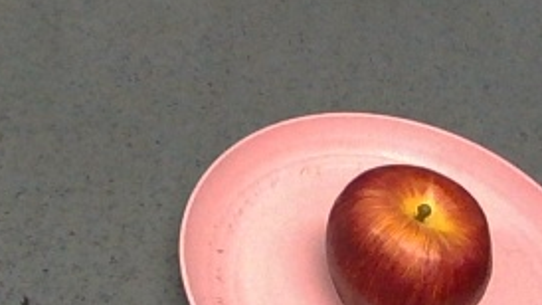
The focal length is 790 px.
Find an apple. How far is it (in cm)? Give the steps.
Location: (406, 232)
Edges: (327, 253), (491, 253)
Apparent size = 491 - 327 = 164 px
Real size: about 7.7 cm
Distance = focal length * real size / apparent size = 790 * 7.7 / 164 = 37.1 cm
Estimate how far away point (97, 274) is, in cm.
42.9
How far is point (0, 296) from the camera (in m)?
0.413
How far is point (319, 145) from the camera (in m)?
0.498
